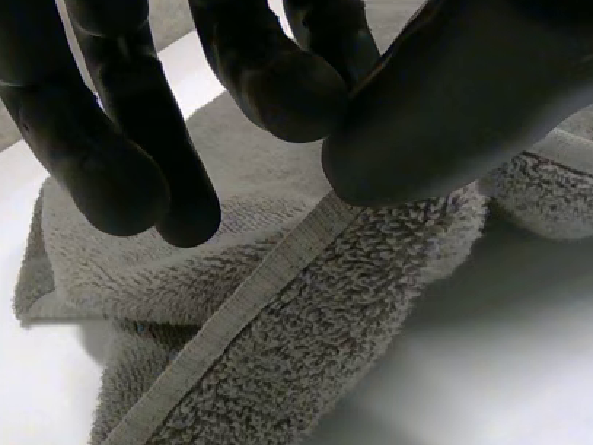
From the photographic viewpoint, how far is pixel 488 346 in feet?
0.666

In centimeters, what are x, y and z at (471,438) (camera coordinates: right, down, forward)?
(5.5, 6.9, 17.9)

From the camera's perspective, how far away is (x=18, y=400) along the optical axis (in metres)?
0.280

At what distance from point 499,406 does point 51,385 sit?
0.213 m

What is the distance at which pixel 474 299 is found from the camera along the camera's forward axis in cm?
22.2

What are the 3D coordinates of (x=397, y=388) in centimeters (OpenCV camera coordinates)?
(3.6, 6.0, 20.3)

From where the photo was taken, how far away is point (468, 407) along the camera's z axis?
0.187 metres

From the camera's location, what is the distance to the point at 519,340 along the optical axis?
0.659 ft

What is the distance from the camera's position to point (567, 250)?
0.224 metres

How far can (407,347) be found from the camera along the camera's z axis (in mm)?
215

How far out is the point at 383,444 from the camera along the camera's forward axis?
18.8cm

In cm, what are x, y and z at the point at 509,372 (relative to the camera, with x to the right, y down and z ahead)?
(7.2, 5.1, 19.2)

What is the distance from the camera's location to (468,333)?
0.211 metres
